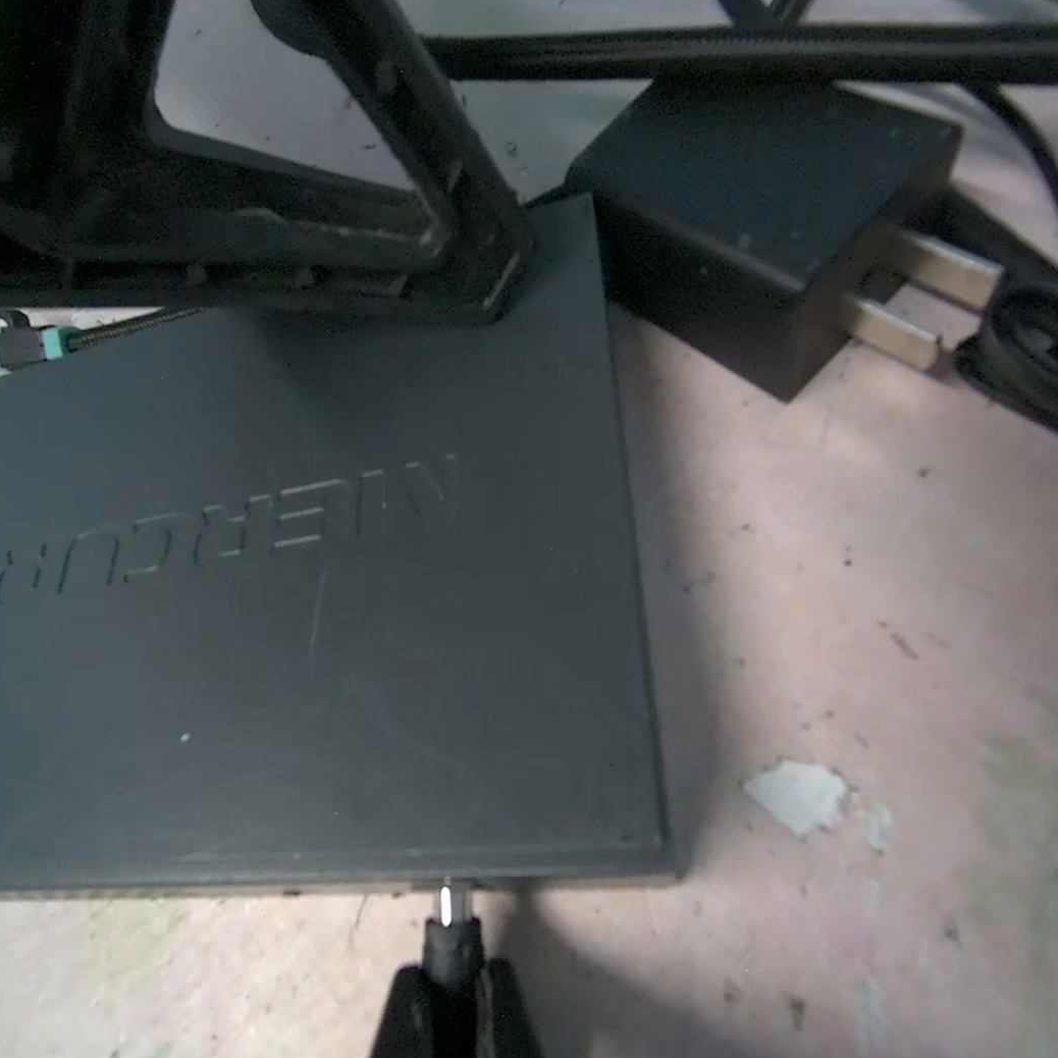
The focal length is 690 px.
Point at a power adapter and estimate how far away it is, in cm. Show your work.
Position in the image: (759, 190)
Opposite edges: (746, 87), (814, 374)
Size in the image = sqrt((814 - 746)^2 + (374 - 87)^2) = 295 px
Physical size: about 4.7 cm
Depth = focal length * physical size / size in the image = 690 * 4.7 / 295 = 11.0 cm
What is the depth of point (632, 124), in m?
0.122
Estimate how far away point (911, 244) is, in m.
0.107
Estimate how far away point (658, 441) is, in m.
0.123
